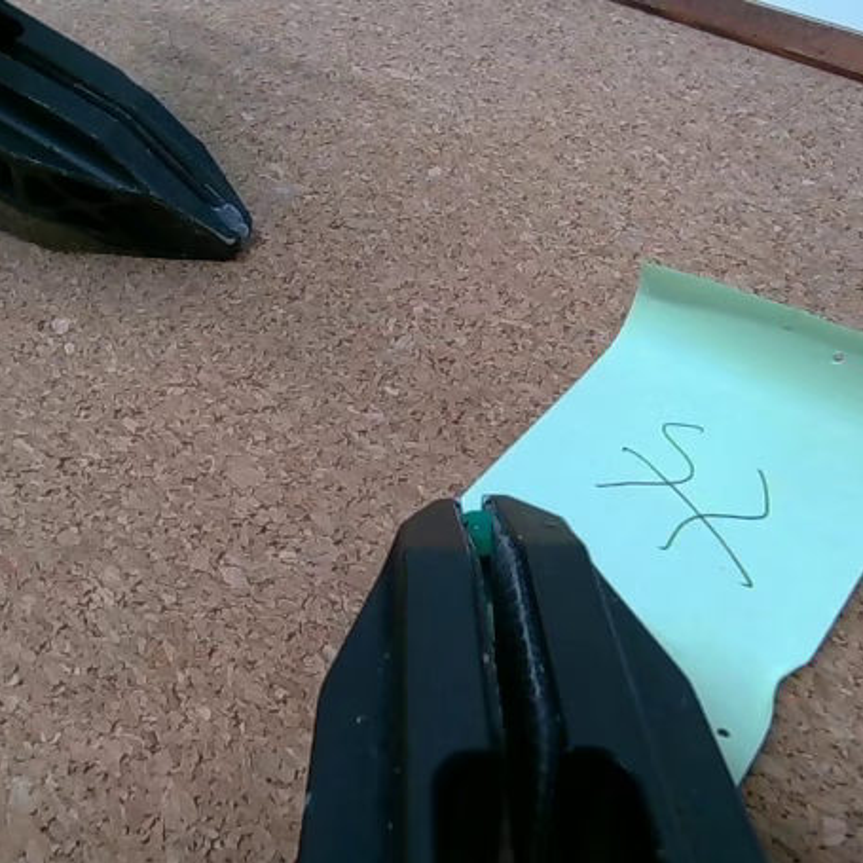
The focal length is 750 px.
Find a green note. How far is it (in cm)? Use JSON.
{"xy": [734, 459], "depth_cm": 11.5}
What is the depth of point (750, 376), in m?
0.125
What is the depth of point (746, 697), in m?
0.094
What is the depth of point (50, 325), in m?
0.142
